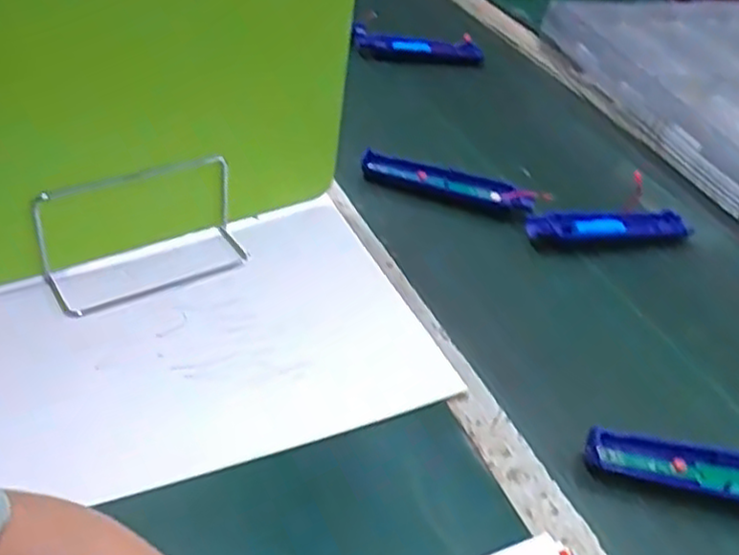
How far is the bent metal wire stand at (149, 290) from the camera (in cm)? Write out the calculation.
Opposite edges: (38, 253), (229, 208)
Real size ≈ 15.2 cm
Apparent size = √((229 − 38)² + (253 − 208)²) = 196 px
Focal length ≈ 730 px
Depth = focal length × real size ÷ apparent size = 730 × 15.2 ÷ 196 = 56.6 cm
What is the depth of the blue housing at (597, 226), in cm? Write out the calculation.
Opposite edges: (524, 228), (686, 225)
Real size ≈ 15.8 cm
Apparent size = √((686 − 524)² + (228 − 225)²) = 162 px
Depth = focal length × real size ÷ apparent size = 730 × 15.8 ÷ 162 = 71.2 cm
